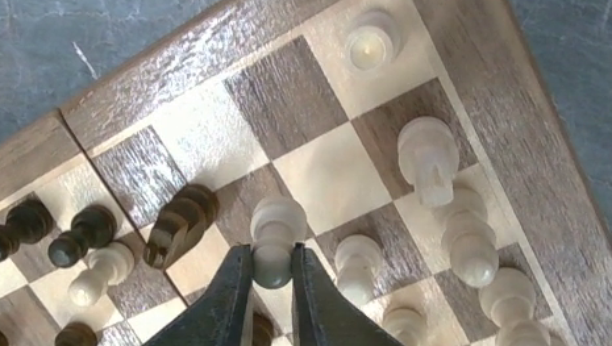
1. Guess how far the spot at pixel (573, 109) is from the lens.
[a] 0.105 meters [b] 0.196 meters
b
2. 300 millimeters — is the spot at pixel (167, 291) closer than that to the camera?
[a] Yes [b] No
a
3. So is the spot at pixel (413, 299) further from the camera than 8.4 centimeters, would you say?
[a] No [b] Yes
b
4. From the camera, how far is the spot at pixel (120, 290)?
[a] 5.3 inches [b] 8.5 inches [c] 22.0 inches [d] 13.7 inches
b
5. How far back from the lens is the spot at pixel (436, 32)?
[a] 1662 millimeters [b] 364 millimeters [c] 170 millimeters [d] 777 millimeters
c
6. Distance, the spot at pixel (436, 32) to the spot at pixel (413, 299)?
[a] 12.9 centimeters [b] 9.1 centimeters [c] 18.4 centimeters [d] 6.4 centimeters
b
